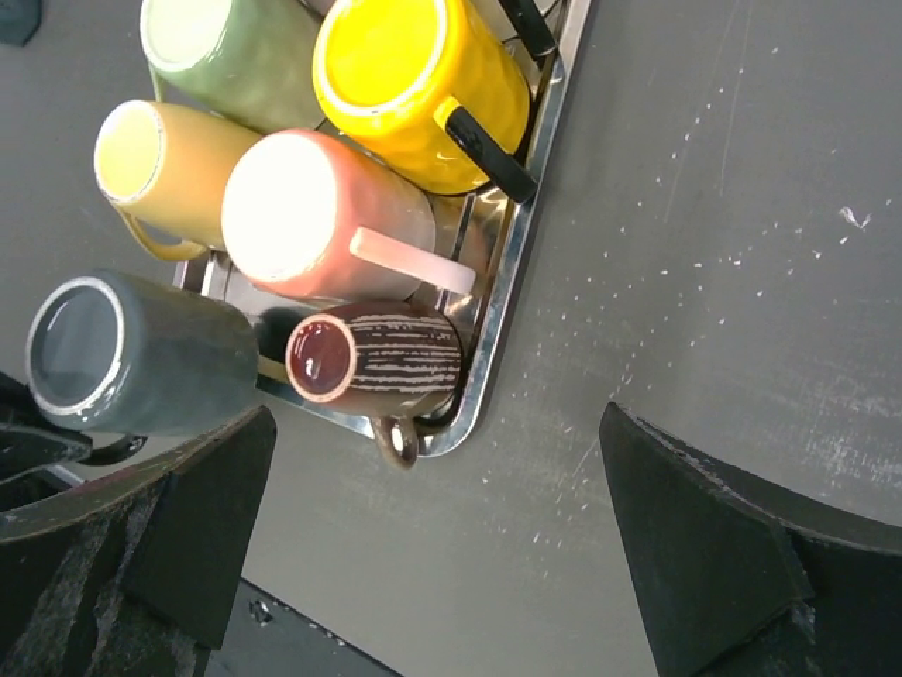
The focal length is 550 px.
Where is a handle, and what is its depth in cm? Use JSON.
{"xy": [371, 246], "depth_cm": 26.4}
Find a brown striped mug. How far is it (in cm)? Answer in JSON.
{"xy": [384, 360], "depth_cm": 26.1}
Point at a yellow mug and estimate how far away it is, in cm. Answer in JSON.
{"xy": [167, 158], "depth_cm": 28.5}
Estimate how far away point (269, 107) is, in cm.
32.8
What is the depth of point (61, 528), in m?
0.07
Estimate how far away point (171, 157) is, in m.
0.29
